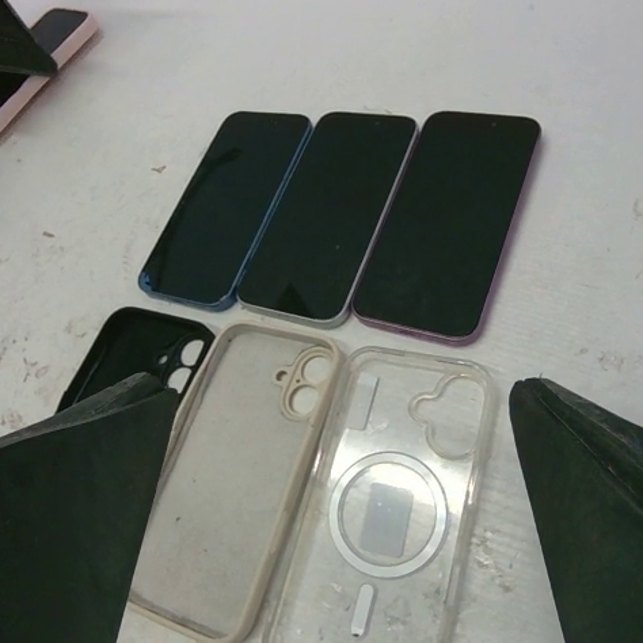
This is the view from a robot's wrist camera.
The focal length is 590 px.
how far sideways is the beige case near 240,480 from the tool tip
Give it in millimetres. Leave out the unit. Count right as positive.
=> -51
The beige case near 240,480: still ahead of the fingertips after they advance 60 millimetres in the direction they face? Return a boolean.
=> False
